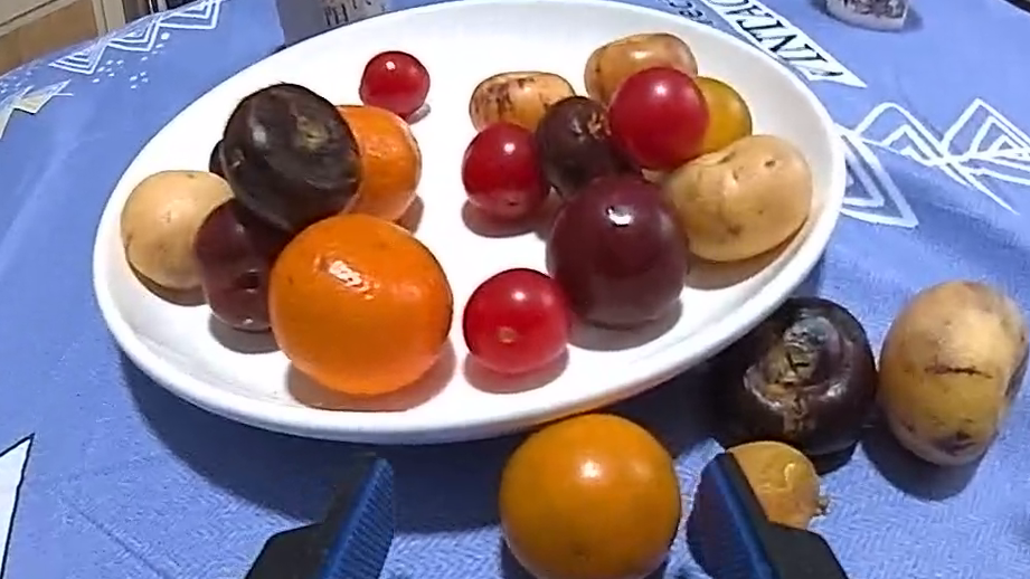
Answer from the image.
I'm about to grab the red cherry tomato located at column 513, row 318. How wide is it (m)? 0.026
How wide is the small orange fruit located at column 359, row 297, for grasping purposes (m)? 0.045
I'm wondering how far the white plate located at column 471, row 40 is from the red cherry tomato located at column 513, row 318. Report lengths in m. 0.201
Please report the distance between the lens and the small orange fruit located at column 359, row 297. Report lengths in m. 0.152
how far away is the white plate located at column 471, row 40 from the camera in this shot
Report lengths in m. 0.314
